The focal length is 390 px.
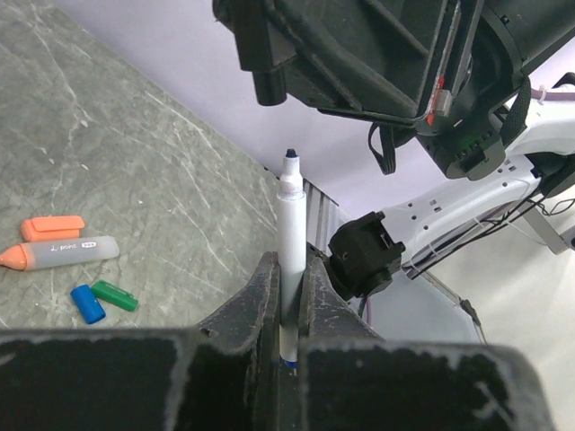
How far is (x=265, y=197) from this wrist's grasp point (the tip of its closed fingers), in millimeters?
499

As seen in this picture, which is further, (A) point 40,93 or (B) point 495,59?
(A) point 40,93

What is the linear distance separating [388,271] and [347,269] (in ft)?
0.163

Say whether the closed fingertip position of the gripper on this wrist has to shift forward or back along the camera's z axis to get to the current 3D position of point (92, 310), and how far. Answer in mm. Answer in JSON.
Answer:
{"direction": "forward", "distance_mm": 178}

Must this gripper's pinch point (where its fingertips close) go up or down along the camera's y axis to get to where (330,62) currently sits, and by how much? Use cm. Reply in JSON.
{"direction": "up", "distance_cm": 6.3}

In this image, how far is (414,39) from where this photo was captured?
13.7 cm

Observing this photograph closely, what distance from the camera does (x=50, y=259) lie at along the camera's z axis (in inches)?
13.07

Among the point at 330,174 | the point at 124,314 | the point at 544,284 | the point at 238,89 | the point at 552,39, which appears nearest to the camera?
the point at 552,39

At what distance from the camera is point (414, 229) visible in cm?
45.0

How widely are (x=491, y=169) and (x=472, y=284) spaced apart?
95.9 centimetres

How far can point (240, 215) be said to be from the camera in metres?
0.568

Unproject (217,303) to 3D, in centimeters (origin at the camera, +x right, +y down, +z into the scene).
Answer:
(-7.6, 9.8, 43.3)

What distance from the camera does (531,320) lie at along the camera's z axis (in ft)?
3.924

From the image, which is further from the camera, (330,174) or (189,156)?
(330,174)

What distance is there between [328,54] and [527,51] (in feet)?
0.557

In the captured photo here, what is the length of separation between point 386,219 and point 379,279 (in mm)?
73

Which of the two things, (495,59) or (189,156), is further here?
(189,156)

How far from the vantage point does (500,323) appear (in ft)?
3.961

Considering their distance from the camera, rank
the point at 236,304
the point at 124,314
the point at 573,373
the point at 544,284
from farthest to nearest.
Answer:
1. the point at 573,373
2. the point at 544,284
3. the point at 124,314
4. the point at 236,304

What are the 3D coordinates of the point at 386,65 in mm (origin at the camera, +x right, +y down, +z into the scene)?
(37, -55, 140)

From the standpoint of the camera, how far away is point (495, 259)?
107.5cm

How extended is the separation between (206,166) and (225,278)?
7.84 inches

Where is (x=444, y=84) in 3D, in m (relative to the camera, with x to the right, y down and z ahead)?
(0.064, -0.054, 0.155)

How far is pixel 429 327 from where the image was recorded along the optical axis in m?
0.734

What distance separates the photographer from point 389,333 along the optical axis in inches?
24.57

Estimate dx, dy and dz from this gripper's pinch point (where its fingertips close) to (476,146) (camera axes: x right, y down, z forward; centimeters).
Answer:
(12.7, -6.6, 11.2)

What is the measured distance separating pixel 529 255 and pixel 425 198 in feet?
2.674
